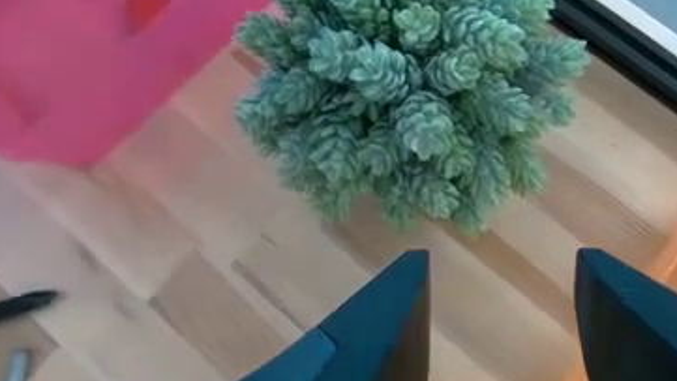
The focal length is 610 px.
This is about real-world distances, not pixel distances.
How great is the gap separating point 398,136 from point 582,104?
17.0cm

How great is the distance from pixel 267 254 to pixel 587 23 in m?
0.229

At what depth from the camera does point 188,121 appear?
38.2 cm

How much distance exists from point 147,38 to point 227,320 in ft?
0.502

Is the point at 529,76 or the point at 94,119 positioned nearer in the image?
the point at 529,76

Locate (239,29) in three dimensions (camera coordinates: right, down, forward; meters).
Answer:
(-0.042, -0.070, 0.273)

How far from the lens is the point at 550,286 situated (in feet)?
1.056

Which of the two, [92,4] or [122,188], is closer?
[122,188]

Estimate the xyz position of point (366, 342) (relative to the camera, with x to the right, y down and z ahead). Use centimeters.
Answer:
(0.4, 1.8, 7.3)

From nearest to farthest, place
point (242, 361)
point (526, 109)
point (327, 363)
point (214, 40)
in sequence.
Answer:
1. point (327, 363)
2. point (526, 109)
3. point (242, 361)
4. point (214, 40)

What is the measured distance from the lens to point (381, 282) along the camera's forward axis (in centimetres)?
9.2

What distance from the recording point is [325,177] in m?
0.264

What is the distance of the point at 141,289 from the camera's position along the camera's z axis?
362 millimetres

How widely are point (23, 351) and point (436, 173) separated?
0.253 metres

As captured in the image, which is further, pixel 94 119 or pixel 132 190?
pixel 132 190

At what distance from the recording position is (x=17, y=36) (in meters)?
0.414

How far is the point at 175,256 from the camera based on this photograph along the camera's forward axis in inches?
14.30

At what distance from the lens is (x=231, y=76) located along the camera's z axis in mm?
385

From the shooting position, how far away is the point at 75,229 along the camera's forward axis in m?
0.377

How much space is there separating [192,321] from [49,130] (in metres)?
0.121

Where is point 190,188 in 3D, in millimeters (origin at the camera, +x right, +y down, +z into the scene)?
(-83, -1, 372)

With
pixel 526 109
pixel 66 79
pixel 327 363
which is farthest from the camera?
pixel 66 79

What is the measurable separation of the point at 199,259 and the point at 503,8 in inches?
8.61
